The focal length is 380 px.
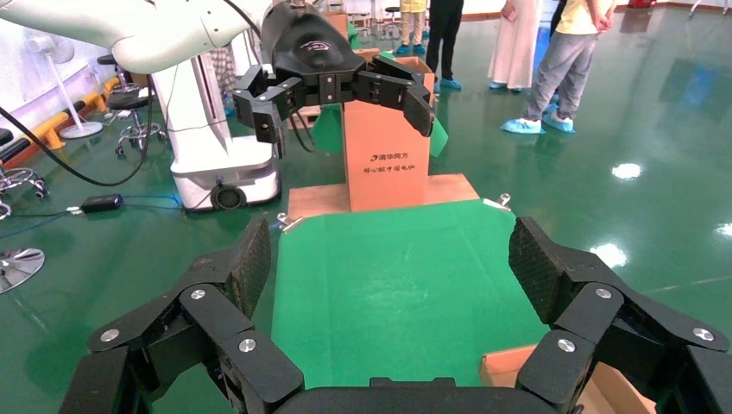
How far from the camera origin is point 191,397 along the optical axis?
135.2cm

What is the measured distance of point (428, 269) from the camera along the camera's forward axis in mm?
832

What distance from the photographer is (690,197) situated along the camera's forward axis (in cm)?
225.8

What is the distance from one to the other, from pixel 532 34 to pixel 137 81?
166.31 inches

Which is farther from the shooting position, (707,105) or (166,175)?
(707,105)

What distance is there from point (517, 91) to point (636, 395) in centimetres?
387.3

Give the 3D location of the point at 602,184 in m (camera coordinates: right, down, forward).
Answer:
(1.510, -0.174, 2.416)

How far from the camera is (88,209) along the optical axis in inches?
91.89

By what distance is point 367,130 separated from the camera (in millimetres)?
1717

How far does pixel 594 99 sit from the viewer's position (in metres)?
3.604

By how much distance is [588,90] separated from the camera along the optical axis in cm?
384.5

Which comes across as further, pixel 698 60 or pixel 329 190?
pixel 698 60

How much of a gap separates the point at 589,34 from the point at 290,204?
2.209 meters

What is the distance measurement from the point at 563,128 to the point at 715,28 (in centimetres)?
503.0

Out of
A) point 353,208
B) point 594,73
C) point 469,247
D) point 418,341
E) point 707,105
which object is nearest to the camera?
point 418,341

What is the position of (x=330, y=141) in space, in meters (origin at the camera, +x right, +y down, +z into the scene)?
(-0.230, -0.422, 2.270)

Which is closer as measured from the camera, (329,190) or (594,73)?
(329,190)

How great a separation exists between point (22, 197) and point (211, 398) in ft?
7.545

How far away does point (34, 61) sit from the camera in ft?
10.680

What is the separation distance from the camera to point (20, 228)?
225.5cm

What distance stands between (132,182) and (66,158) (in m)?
0.912

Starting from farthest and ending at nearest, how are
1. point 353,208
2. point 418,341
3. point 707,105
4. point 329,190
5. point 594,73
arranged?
1. point 594,73
2. point 707,105
3. point 329,190
4. point 353,208
5. point 418,341

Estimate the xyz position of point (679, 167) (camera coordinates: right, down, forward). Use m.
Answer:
(2.126, -0.296, 2.545)
